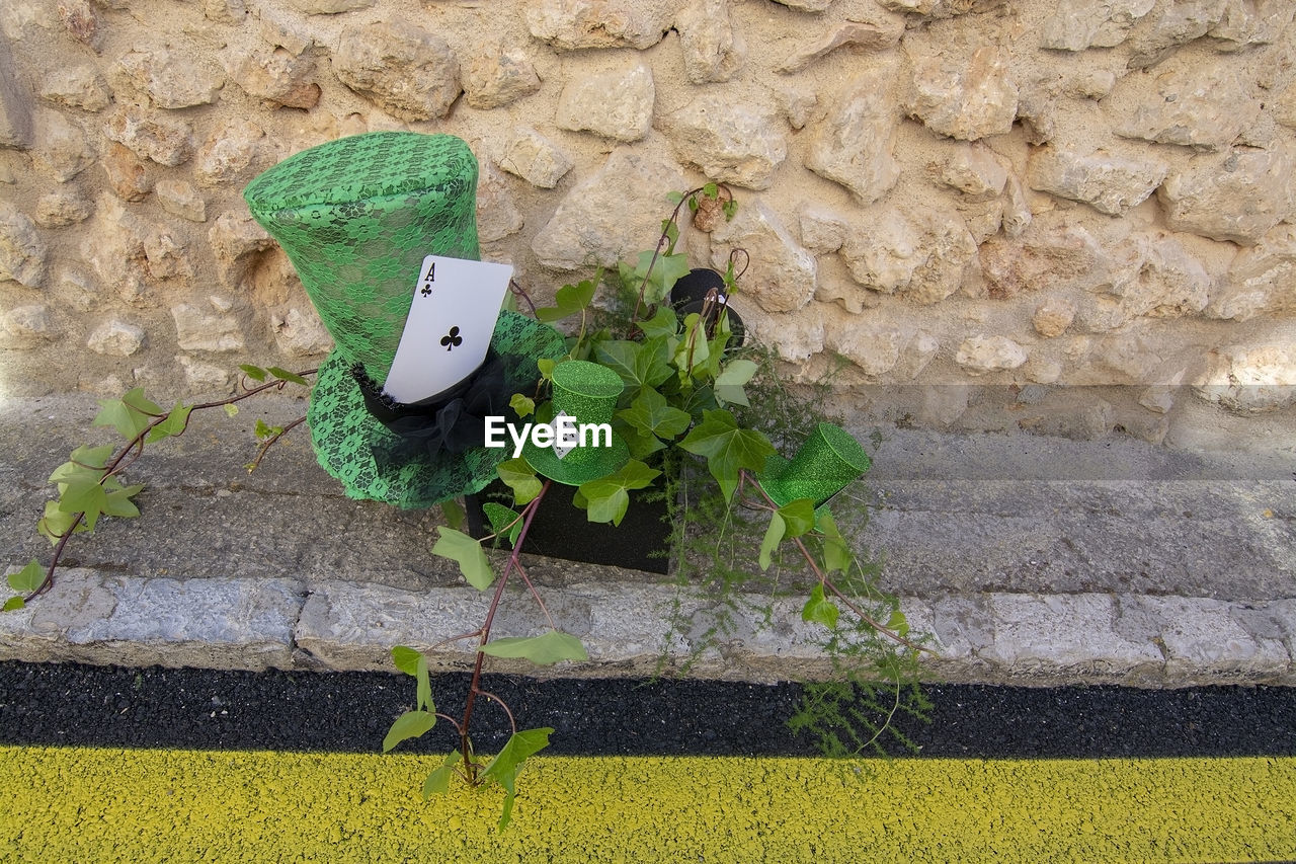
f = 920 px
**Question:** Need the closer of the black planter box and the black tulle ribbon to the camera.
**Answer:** the black tulle ribbon

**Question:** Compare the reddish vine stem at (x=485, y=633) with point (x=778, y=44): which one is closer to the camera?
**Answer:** the reddish vine stem at (x=485, y=633)

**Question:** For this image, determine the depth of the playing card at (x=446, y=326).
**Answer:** roughly 22.7 in

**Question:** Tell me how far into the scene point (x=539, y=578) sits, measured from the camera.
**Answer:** roughly 28.3 in

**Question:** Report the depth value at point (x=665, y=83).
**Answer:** roughly 29.9 in

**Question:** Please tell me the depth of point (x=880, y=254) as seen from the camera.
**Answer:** roughly 32.8 in

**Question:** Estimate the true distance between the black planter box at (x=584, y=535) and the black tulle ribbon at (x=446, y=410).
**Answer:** roughly 6.6 in

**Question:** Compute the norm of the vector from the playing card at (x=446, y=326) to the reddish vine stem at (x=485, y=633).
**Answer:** roughly 7.5 in

